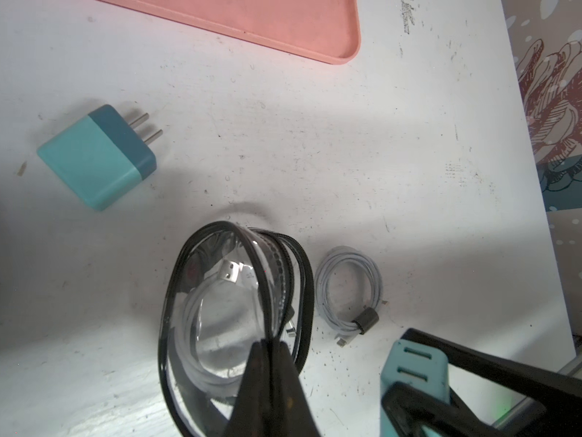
From the viewpoint of this shot, is pixel (110, 324) under 3 in away?
Answer: No
Looking at this photo, what's the depth of pixel (287, 73), in inches?
Answer: 9.0
Compare pixel (171, 45) with pixel (98, 270): which one is closer to the camera?
Answer: pixel (98, 270)
